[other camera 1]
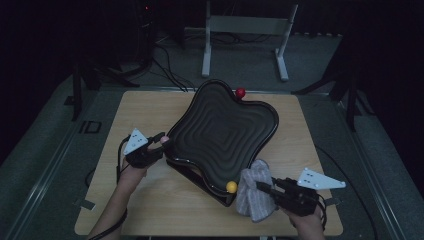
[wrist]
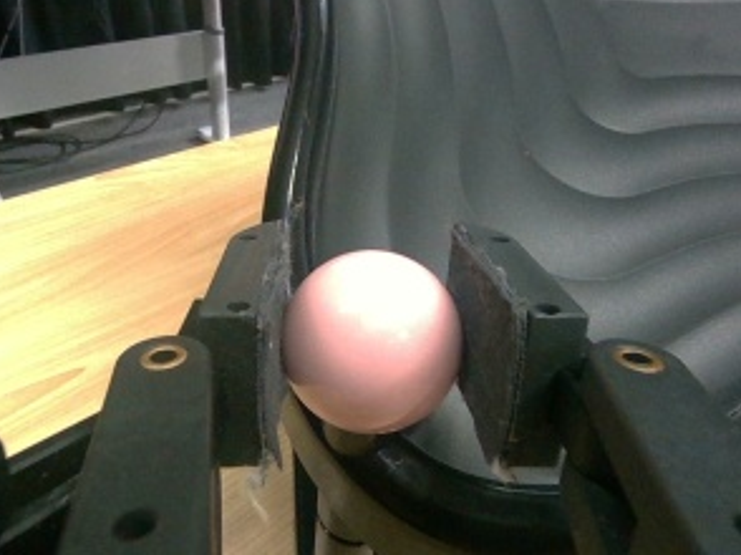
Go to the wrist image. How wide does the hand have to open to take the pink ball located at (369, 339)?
Probably around 1.2 inches.

